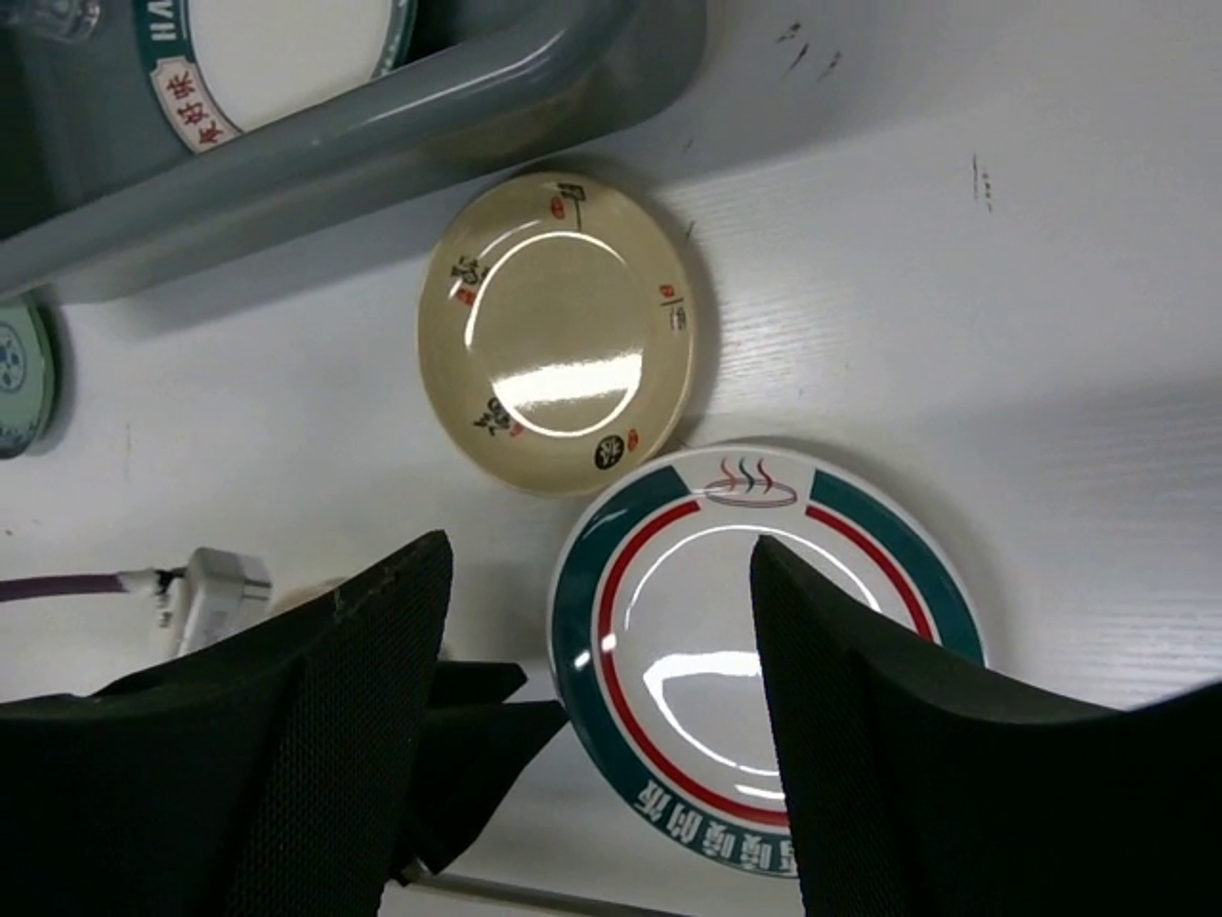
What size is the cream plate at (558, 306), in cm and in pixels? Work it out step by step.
Physical size ~ 14.9 cm
Opposite edges: (557, 174), (557, 493)
Size in the image = 493 - 174 = 319 px
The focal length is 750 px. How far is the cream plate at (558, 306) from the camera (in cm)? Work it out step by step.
Depth = focal length * physical size / size in the image = 750 * 14.9 / 319 = 35.0 cm
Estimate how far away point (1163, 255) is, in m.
0.264
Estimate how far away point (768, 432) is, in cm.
33.3
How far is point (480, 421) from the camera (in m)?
0.387
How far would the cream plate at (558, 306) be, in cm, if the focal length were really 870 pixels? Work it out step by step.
Depth = focal length * physical size / size in the image = 870 * 14.9 / 319 = 40.6 cm
